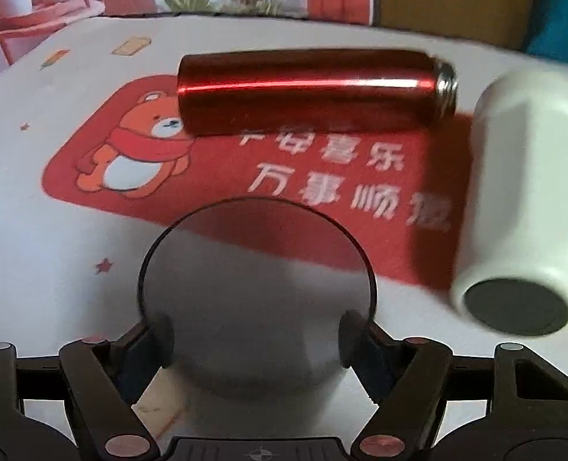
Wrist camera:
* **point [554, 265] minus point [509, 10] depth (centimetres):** -26.9
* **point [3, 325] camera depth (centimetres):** 22.6
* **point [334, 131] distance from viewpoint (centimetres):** 31.7
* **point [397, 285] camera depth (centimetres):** 23.3
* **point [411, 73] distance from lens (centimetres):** 27.8
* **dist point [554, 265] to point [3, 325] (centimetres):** 30.1
